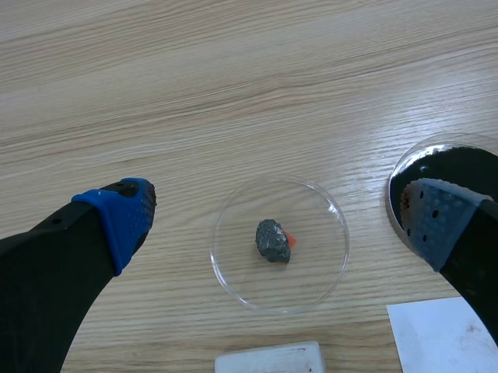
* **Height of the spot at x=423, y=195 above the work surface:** 0.114 metres
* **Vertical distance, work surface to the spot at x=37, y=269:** 0.152 metres
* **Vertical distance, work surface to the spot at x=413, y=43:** 0.000 metres
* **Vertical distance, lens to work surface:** 0.207 metres
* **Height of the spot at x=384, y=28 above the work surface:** 0.000 metres
